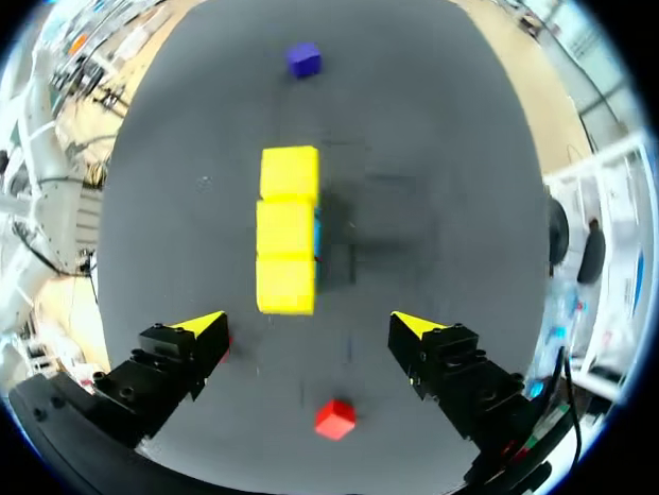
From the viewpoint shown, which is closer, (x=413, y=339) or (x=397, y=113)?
(x=413, y=339)

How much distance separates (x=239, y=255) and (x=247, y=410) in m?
0.190

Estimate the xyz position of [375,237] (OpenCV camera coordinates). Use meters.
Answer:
(0.043, -0.009, 0.206)

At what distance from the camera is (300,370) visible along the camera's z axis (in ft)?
0.672

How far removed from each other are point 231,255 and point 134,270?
0.157 m

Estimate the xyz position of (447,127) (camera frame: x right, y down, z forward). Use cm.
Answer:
(13.9, -13.6, 20.7)

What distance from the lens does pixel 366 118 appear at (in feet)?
0.682

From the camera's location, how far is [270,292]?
0.116 m

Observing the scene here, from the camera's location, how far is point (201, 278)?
0.678 feet

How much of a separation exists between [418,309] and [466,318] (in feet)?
0.210

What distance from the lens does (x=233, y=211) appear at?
0.207 m

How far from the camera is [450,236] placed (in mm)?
206

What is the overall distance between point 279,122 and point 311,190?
0.471 feet

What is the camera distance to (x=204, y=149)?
20.9cm

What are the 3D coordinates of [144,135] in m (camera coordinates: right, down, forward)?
(-0.265, -0.160, 0.210)

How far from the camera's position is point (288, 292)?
0.382 ft

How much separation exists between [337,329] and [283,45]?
364mm

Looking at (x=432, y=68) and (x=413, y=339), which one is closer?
(x=413, y=339)

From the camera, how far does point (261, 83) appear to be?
0.686ft

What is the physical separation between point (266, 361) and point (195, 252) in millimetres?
137
